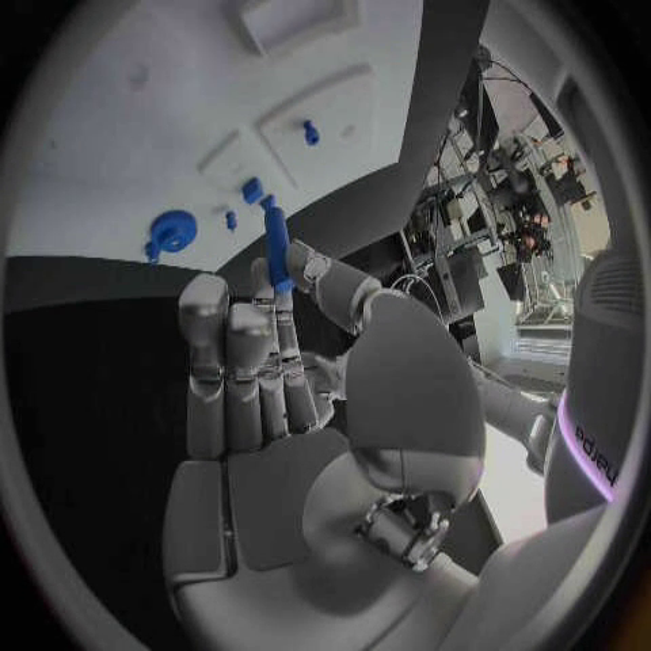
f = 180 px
Pixel 445,258 appears at a camera distance of 100.9 centimeters.
Pixel 377,201 appears at a camera distance of 35.0 centimeters.
Pixel 373,171 appears at a camera distance of 24.8 centimeters.
Pixel 403,152 appears at a camera distance of 21.6 centimeters.
Pixel 247,139 appears at a camera distance of 12.9 centimeters.
Pixel 444,213 appears at a camera distance of 101.1 centimeters.
From where the picture was taken, pixel 208,243 is about 24.8 centimeters away.
